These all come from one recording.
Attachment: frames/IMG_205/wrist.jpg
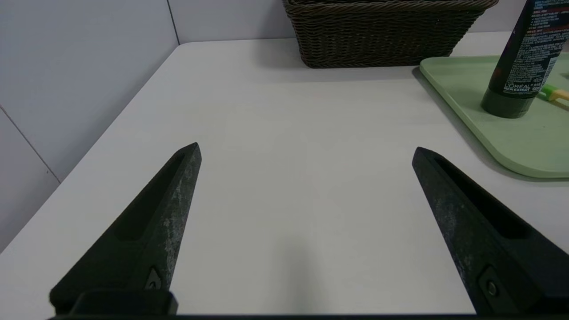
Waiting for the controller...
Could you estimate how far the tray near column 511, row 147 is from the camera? Roughly 28.7 centimeters.
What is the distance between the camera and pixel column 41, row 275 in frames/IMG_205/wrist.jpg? Roughly 20.4 centimeters.
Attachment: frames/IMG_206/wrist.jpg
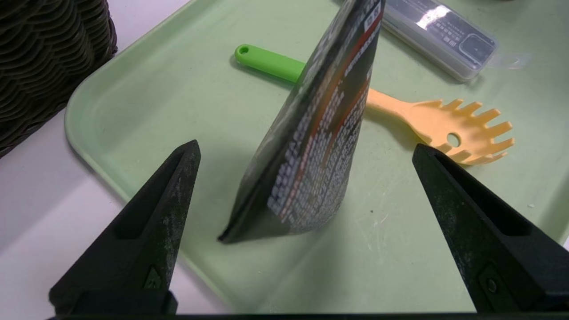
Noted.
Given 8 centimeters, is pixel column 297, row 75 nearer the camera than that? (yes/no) No.
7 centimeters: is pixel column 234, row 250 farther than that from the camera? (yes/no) Yes.
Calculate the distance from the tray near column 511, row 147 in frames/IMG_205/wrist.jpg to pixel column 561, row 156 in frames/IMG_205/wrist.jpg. Roughly 4.1 centimeters.
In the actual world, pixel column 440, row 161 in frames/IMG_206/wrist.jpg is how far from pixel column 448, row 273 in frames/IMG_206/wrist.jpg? Roughly 8.7 centimeters.
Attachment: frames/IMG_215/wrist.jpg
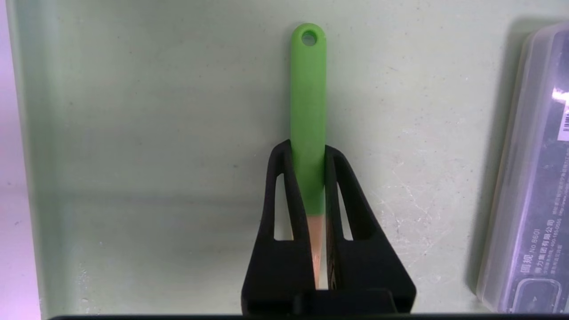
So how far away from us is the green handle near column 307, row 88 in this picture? Roughly 11.1 centimeters.
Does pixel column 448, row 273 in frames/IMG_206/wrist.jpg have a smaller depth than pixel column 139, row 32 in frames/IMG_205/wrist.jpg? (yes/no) Yes.
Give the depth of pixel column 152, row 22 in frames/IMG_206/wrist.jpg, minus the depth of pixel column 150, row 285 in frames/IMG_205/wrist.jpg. 13.6 centimeters.
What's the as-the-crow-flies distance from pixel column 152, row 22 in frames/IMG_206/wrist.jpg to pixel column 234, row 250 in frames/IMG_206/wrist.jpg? Roughly 17.3 centimeters.
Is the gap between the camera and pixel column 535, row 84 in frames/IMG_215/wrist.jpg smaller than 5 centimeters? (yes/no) No.
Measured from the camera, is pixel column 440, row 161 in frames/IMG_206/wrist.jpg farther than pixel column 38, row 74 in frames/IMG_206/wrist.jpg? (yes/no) No.
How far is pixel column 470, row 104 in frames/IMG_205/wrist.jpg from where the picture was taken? Roughly 35.3 centimeters.
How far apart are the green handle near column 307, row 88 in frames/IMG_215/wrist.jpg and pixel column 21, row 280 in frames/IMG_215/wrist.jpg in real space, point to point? Roughly 16.3 centimeters.
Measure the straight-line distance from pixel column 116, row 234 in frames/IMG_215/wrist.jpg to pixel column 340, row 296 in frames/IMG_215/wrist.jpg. Roughly 11.4 centimeters.
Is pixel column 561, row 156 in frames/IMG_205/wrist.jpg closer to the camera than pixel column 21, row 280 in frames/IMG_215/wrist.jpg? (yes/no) No.
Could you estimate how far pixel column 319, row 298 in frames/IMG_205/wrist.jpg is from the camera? Roughly 18.4 centimeters.
